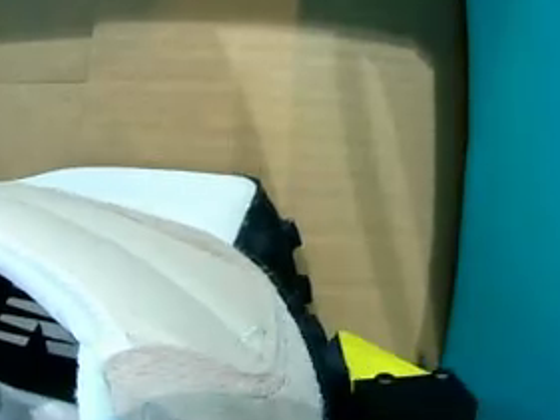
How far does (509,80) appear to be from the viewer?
115 mm

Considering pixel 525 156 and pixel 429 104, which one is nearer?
pixel 525 156

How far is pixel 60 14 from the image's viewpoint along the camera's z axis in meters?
0.138

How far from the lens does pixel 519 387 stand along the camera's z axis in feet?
0.327

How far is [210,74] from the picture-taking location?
0.458 feet

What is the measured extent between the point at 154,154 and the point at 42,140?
4.7 centimetres

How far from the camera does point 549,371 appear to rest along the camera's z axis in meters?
0.087

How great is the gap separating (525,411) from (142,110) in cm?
15.5

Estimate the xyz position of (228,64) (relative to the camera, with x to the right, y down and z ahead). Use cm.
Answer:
(-1.8, -5.0, 14.0)

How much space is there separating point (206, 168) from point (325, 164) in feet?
0.134

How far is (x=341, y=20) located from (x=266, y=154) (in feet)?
0.185

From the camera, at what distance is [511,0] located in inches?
4.29

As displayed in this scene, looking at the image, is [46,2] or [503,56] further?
[46,2]

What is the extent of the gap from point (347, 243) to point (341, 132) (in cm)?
3.9

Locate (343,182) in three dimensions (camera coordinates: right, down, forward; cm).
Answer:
(2.2, -0.9, 14.3)

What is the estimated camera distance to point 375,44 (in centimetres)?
14.2

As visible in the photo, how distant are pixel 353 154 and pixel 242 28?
0.060m

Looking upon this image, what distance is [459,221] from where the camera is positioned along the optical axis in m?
0.150

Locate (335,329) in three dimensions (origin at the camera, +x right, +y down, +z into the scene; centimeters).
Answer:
(2.0, 4.3, 14.6)

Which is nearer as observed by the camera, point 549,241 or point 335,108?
point 549,241

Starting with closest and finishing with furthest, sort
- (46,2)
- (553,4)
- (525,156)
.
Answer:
(553,4) < (525,156) < (46,2)

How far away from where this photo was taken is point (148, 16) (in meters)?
0.138

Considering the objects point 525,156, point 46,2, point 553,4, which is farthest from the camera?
point 46,2
